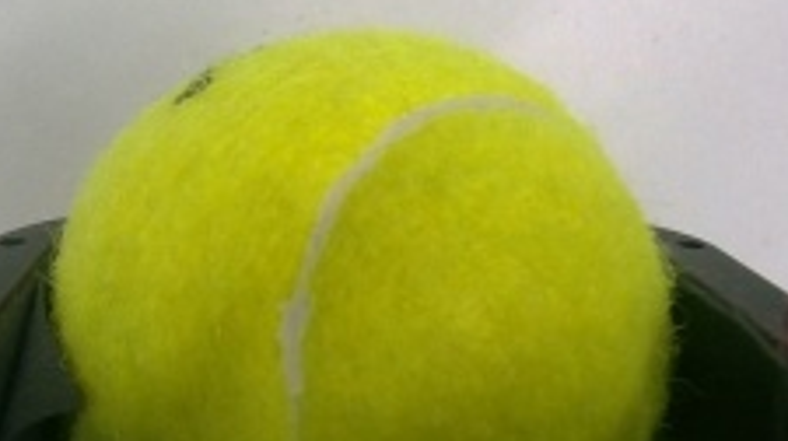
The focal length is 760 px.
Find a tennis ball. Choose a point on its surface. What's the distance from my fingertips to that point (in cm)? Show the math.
Where the fingertips would meet: pixel (338, 286), depth ~ 10.8 cm
Tennis ball: pixel (362, 285), depth ~ 7.0 cm
Forward = object depth - fingertip depth = 7.0 - 10.8 = -3.8 cm
Right of the fingertips ~ 0.1 cm
Down from the fingertips ~ 0.2 cm
Straight-line distance = sqrt(forward**2 + right**2 + down**2) = sqrt((-3.8)**2 + 0.1**2 + 0.2**2) = 3.8 cm
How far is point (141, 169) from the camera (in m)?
0.080
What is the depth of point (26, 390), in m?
0.083
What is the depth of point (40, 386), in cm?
8.3
